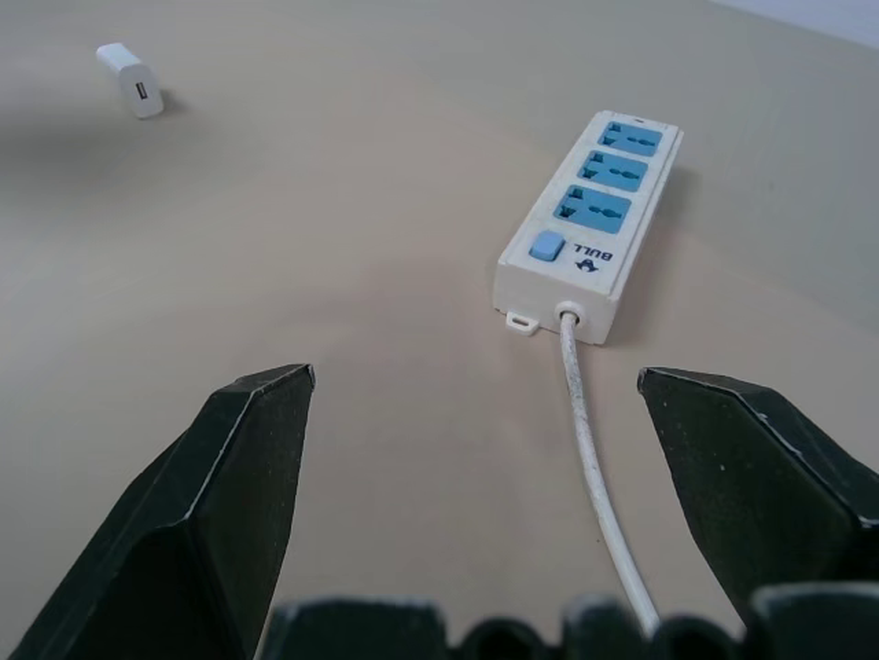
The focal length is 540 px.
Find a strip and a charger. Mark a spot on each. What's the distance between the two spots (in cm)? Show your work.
Strip: pixel (592, 228), depth ≈ 26.5 cm
Charger: pixel (132, 79), depth ≈ 38.6 cm
Difference in the image plane ≈ 32.2 cm
Depth difference = 38.6 − 26.5 = 12.1 cm
Distance = √(difference in the image plane² + depth difference²) = √(32.2² + 12.1²) = 34.4 cm
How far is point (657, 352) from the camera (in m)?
0.271
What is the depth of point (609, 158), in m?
0.306
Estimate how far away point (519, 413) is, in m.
0.253
